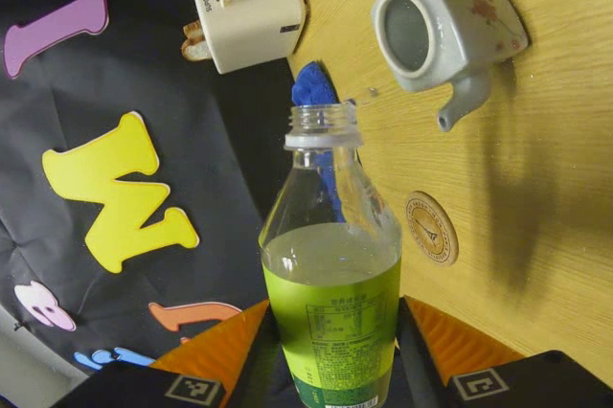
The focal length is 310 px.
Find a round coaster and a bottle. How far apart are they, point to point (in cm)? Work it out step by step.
Round coaster: at (428, 219), depth ≈ 27.8 cm
Bottle: at (329, 236), depth ≈ 10.1 cm
Offset across the image ≈ 9.7 cm
Depth offset = 27.8 − 10.1 = 17.7 cm
Total distance = √(offset across the image² + depth offset²) = √(9.7² + 17.7²) = 20.2 cm
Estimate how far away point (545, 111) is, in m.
0.123
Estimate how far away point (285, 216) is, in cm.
10.7
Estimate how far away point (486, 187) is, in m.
0.190
